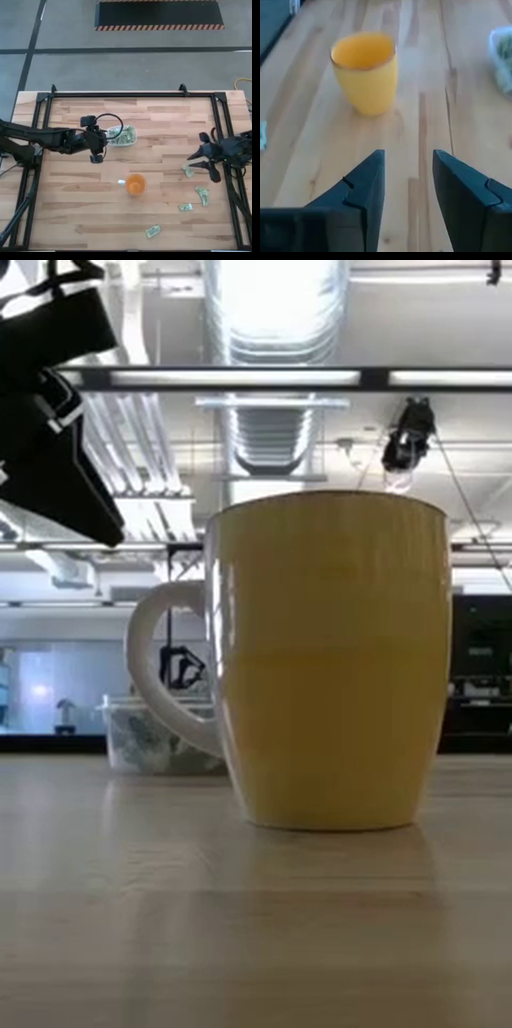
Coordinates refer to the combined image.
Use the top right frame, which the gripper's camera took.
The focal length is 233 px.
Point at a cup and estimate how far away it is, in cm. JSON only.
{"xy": [366, 70], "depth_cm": 28.2}
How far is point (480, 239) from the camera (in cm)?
6.4
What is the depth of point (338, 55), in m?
0.309
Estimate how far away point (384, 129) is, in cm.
34.3
